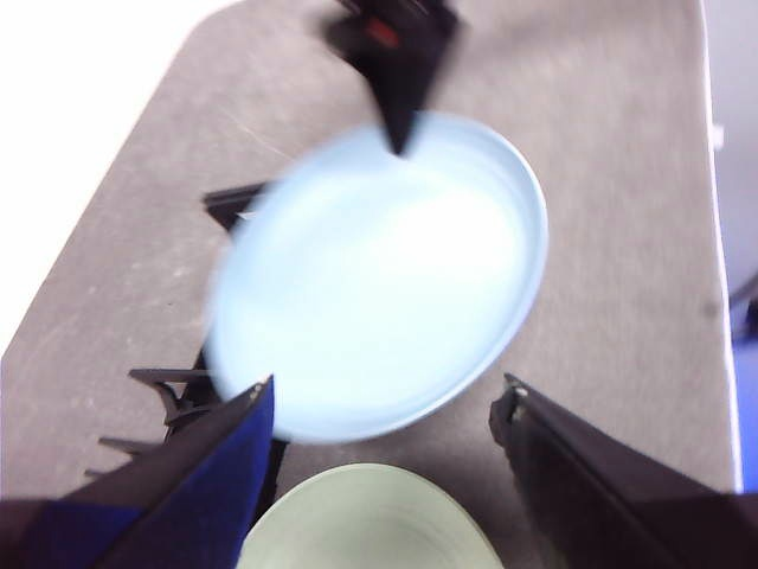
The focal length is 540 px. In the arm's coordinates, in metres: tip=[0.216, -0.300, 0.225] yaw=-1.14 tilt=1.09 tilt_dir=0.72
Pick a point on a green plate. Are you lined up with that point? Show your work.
Green plate: pixel (367, 516)
Spot straight below the gripper: (592, 555)
Offset right in the picture ≈ -0.131 m
Offset up in the picture ≈ 0.035 m
Picture right, in the arm's axes = (cos(yaw), sin(yaw)) = (cos(-1.14), sin(-1.14)) = (0.418, -0.909)
Picture up, in the arm's axes = (-sin(yaw), cos(yaw)) = (0.909, 0.418)
Move = offset right · picture right + offset up · picture up = -0.131 · (0.418, -0.909) + 0.035 · (0.909, 0.418) = (-0.023, 0.134) m
New position = tip + move = (0.216, -0.300) + (-0.023, 0.134) = (0.193, -0.166) m
Length of the move = √((-0.023)² + 0.134²) = 0.136 m
Lined up (within 0.02 m)? 0.136 ≥ 0.02, so no
